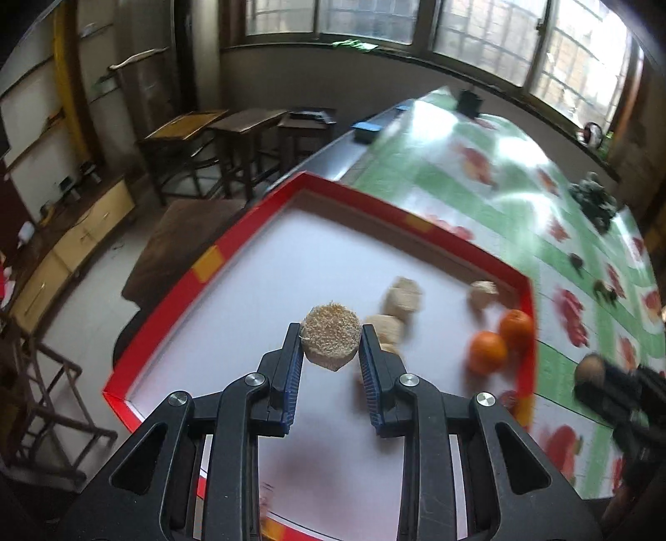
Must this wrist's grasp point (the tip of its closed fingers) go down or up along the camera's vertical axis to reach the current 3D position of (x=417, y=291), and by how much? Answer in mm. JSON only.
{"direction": "up", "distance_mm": 21}

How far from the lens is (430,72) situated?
0.947 metres

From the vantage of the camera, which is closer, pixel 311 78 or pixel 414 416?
pixel 414 416

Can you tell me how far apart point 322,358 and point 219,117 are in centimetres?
147.0

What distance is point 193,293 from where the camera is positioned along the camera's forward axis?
16.7 centimetres

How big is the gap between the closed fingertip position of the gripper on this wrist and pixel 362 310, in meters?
0.063

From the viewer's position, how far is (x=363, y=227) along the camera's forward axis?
0.240 m

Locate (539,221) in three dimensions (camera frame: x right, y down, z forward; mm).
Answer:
(350, -85, 316)

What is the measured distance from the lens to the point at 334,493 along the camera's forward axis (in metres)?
0.109

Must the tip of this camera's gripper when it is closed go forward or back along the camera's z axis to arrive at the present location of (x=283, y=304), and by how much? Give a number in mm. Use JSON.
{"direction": "forward", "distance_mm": 54}

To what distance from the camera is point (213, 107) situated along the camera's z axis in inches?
53.97

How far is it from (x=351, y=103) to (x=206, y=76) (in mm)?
979

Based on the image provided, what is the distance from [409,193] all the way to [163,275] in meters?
0.550

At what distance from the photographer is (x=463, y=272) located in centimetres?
22.3

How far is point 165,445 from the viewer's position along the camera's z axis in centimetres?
4.5

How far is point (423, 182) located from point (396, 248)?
139 millimetres

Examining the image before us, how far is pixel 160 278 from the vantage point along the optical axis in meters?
0.513

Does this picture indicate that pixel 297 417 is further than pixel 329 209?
No

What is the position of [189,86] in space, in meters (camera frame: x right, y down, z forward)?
(-0.880, -1.163, 1.110)

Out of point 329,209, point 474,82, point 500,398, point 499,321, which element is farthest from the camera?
point 474,82

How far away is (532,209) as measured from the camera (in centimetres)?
33.3

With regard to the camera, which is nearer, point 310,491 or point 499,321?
point 310,491

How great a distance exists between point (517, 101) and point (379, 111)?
0.792 m

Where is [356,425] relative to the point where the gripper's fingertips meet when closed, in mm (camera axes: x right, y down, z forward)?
(16, 59, 7)

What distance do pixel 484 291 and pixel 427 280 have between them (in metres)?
0.052

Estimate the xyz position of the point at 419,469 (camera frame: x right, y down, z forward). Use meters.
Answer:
(0.021, 0.046, 0.044)

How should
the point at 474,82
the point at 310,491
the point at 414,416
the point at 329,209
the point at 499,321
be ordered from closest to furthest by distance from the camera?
the point at 414,416
the point at 310,491
the point at 499,321
the point at 329,209
the point at 474,82
